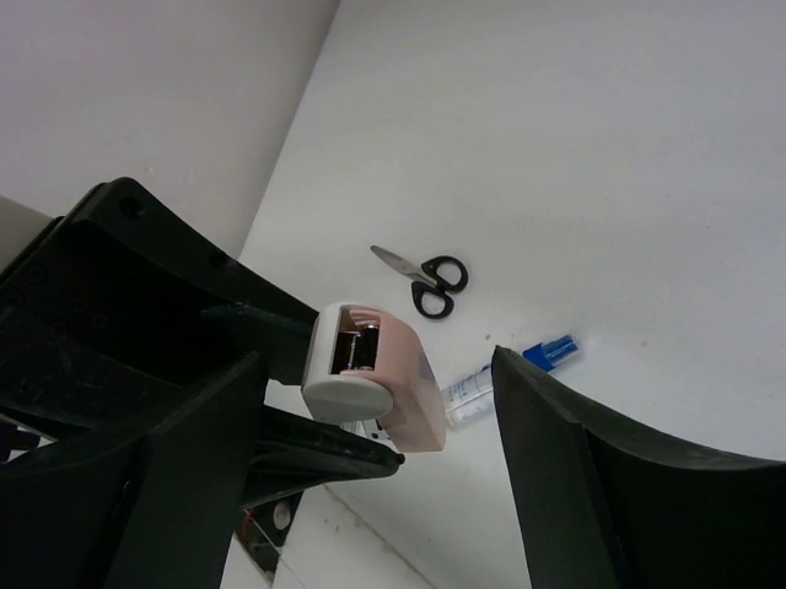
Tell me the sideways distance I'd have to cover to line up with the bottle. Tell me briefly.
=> It comes to 6.5cm to the right.
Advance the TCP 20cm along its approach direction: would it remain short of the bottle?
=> no
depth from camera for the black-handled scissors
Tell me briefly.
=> 48.8cm or so.
